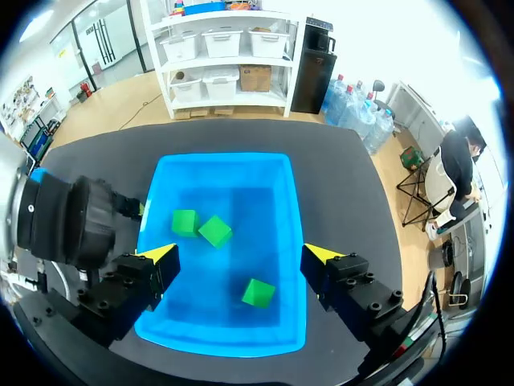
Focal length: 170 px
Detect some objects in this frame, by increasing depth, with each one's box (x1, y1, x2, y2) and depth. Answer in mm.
1. green cube: [242, 278, 275, 308]; 159 mm
2. blue plastic tray: [135, 153, 306, 357]; 170 mm
3. green cube: [198, 216, 233, 248]; 196 mm
4. green cube: [172, 210, 200, 237]; 201 mm
5. large plastic water bottle: [363, 109, 394, 155]; 959 mm
6. large plastic water bottle: [353, 100, 376, 140]; 987 mm
7. white plastic bin: [203, 66, 239, 100]; 1190 mm
8. large plastic water bottle: [325, 85, 353, 125]; 1213 mm
9. large plastic water bottle: [320, 74, 346, 113]; 1214 mm
10. white plastic bin: [169, 71, 202, 102]; 1216 mm
11. cardboard box: [239, 65, 271, 92]; 1283 mm
12. white storage shelf: [172, 82, 286, 109]; 1390 mm

